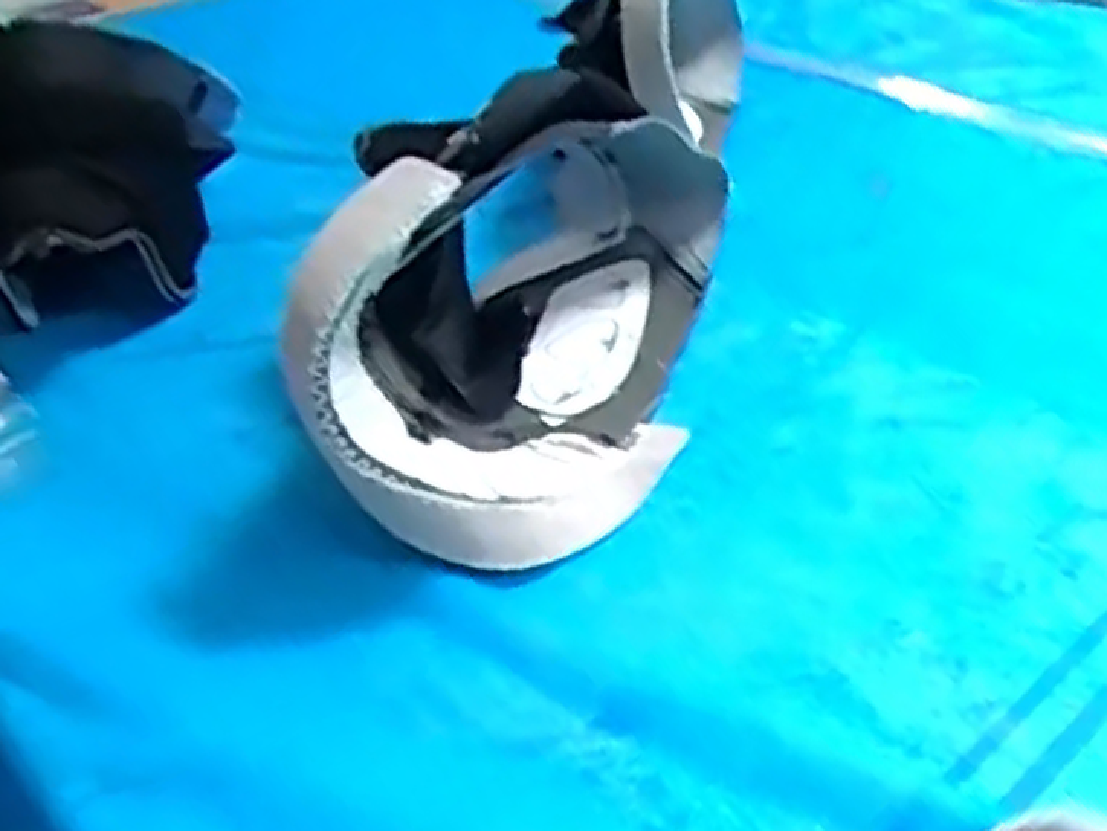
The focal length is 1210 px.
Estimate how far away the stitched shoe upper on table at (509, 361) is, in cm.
56.2
